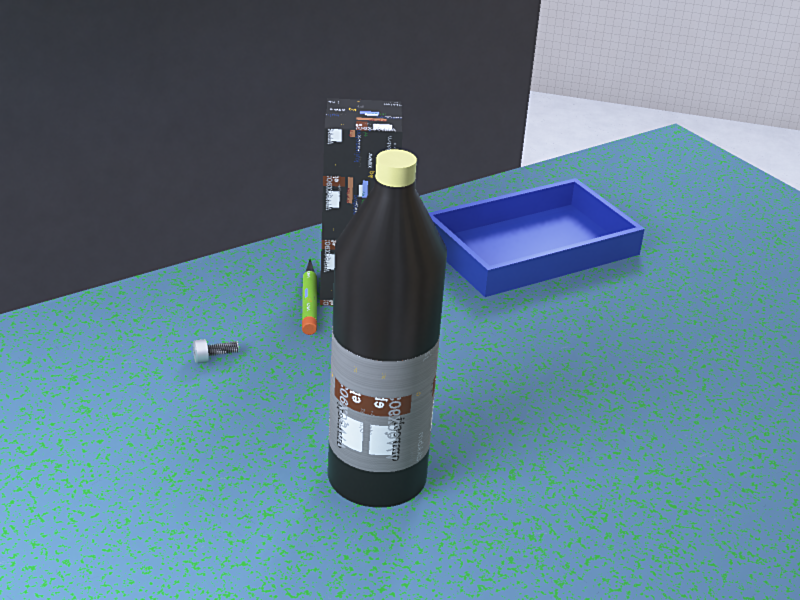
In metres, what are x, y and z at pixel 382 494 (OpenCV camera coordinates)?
(-0.015, 0.165, 1.069)

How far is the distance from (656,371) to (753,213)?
0.383 m

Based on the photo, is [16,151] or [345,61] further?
[345,61]

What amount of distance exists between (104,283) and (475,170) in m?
0.642

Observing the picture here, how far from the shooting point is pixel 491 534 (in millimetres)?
1058

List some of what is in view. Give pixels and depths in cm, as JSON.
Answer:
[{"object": "marker", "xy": [309, 300], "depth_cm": 131.0}, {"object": "tray", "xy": [535, 236], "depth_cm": 147.1}]

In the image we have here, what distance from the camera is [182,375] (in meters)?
1.216

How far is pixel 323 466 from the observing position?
3.666 ft

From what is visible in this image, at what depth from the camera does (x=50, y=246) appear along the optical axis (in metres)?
1.659

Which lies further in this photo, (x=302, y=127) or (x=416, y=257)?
(x=302, y=127)

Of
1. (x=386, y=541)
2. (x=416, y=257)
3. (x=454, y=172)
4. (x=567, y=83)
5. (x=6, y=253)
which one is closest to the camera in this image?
(x=416, y=257)

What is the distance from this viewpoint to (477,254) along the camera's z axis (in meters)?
1.429

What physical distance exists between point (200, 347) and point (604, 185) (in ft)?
2.021

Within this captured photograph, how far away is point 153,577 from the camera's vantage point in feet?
3.268

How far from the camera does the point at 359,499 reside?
1.076 metres

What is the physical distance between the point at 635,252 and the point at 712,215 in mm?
155

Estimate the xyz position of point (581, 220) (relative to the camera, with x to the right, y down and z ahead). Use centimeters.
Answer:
(21.7, -9.5, 150.9)

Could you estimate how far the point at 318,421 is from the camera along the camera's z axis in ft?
3.837
